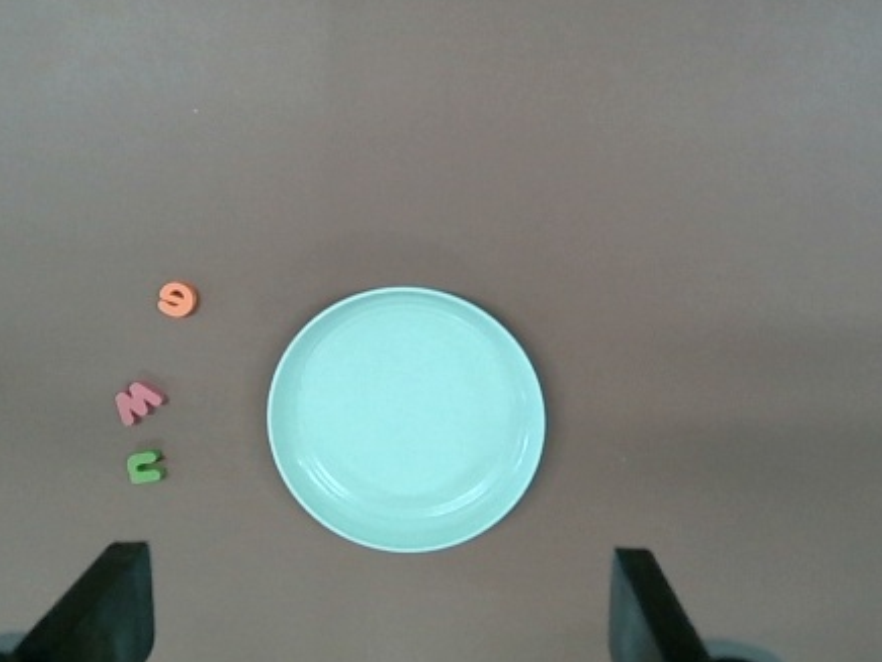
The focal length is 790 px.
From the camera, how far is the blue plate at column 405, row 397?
around 22.6 inches

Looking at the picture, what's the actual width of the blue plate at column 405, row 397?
around 7.8 inches

